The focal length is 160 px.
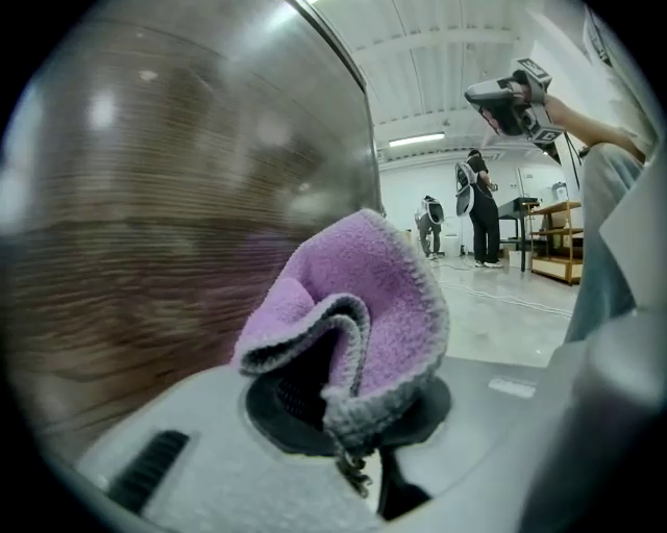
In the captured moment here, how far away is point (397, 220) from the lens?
14.161ft

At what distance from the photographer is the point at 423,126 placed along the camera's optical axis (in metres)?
2.492

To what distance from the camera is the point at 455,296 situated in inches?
35.20

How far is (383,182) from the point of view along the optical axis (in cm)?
432.2

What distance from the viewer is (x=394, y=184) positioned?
4.186 metres

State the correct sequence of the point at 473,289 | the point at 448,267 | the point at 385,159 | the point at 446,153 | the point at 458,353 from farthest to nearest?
1. the point at 385,159
2. the point at 446,153
3. the point at 448,267
4. the point at 473,289
5. the point at 458,353

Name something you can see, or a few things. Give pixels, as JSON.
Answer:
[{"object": "cloth", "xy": [365, 303]}]

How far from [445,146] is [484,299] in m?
4.451

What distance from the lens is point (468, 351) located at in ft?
1.273

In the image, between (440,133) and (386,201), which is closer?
(440,133)

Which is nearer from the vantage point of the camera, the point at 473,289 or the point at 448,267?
the point at 473,289

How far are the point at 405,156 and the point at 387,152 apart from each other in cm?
63.6

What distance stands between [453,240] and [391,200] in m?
2.057

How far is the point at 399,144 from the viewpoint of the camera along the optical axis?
2.853 meters

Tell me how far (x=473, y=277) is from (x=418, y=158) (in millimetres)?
3729

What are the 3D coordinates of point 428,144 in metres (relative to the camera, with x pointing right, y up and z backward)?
(2.341, 3.099, -3.180)

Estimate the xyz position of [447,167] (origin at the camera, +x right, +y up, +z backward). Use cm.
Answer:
(296.7, 262.5, -339.3)

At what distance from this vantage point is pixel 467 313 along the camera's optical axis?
2.079 feet
